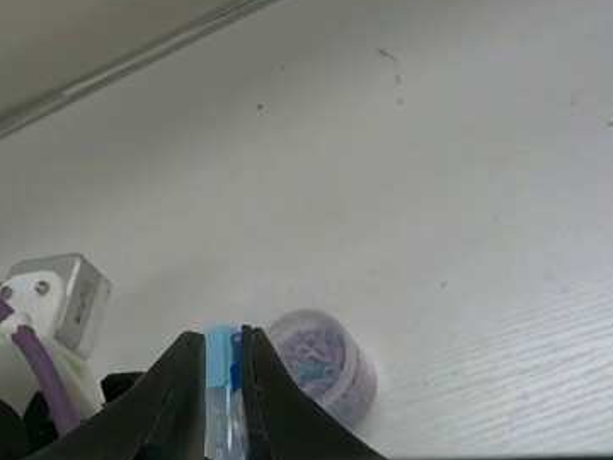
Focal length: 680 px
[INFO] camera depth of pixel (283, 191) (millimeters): 504
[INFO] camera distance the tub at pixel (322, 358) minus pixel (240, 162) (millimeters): -154
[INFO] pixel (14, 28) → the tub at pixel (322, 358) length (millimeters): 457
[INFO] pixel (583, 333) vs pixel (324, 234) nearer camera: pixel (583, 333)
